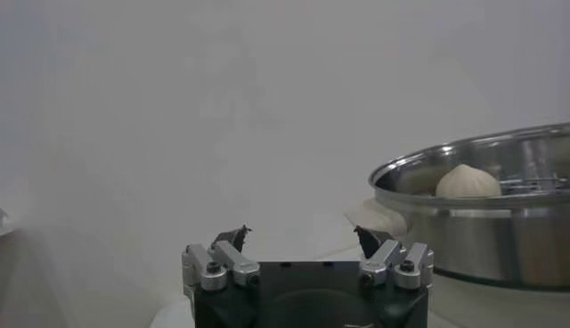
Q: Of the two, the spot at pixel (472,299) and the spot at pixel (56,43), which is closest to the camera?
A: the spot at pixel (472,299)
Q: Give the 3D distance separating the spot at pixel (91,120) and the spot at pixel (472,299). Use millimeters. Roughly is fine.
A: 664 mm
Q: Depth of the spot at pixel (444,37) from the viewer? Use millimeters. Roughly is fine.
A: 641 mm
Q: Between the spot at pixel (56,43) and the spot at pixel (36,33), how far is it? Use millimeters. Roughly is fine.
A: 35 mm
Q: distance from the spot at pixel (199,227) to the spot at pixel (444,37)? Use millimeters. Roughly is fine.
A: 679 mm
